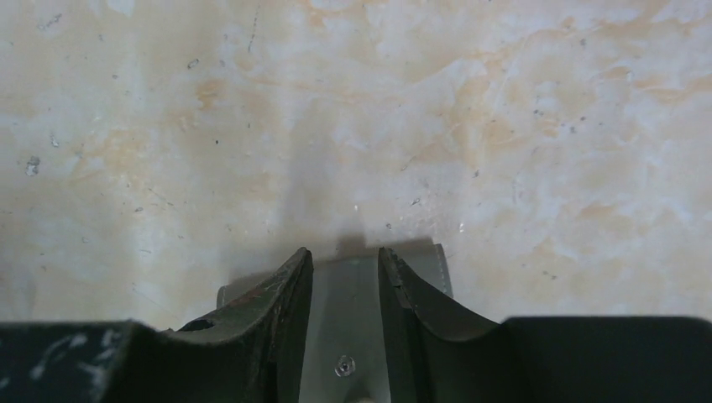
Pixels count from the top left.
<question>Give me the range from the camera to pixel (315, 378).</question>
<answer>About 6 in</answer>
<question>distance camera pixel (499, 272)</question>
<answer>About 7 in</answer>
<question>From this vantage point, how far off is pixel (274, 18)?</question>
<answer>About 7 in</answer>
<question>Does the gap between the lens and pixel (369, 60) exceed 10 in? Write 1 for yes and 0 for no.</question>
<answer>0</answer>
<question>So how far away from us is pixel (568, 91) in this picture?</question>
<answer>About 7 in</answer>
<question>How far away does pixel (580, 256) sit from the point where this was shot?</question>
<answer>About 7 in</answer>
